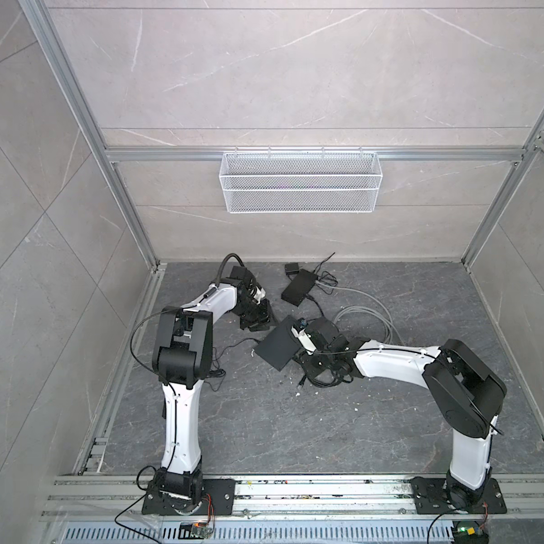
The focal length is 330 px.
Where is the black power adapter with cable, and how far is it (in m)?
(291, 269), 1.200 m
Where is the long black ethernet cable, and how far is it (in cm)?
(307, 295), 112.3 cm
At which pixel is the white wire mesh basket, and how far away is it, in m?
(246, 188), 0.959 m
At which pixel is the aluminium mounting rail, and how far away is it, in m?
(69, 497), 0.757 m
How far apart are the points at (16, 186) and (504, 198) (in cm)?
128.9
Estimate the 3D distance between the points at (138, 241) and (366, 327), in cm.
83.8
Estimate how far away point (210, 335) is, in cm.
62.0
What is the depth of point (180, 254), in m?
1.243
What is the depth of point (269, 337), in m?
1.022
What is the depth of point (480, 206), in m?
1.101
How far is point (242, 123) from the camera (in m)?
0.890
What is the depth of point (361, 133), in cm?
91.3
